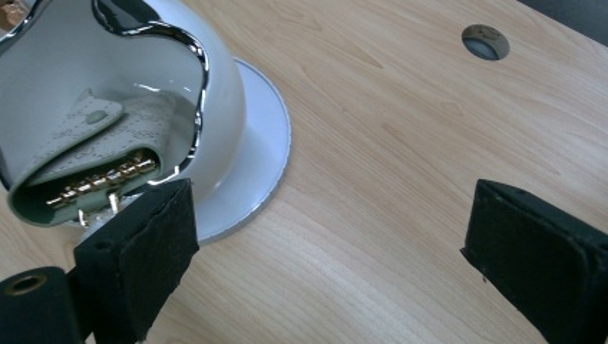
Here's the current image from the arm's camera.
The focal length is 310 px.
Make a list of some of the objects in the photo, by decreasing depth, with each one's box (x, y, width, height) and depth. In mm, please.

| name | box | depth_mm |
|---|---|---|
| white round plate | [195, 59, 96, 186] | 227 |
| white glossy bowl | [0, 0, 245, 199] | 190 |
| green key case | [9, 89, 167, 137] | 141 |

